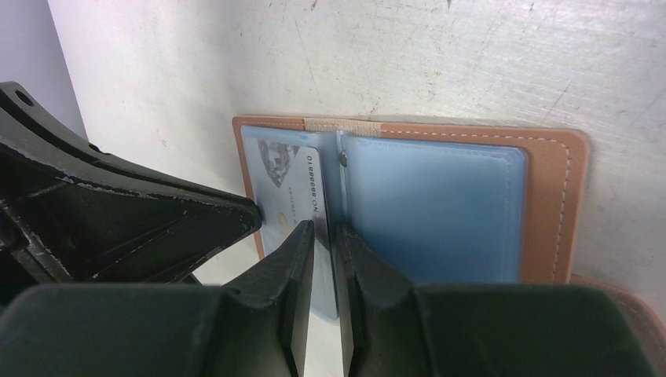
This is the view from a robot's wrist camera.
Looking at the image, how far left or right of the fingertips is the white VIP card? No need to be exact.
I'd say 0.02 meters left.

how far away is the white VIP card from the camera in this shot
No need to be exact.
It's 0.16 meters away.

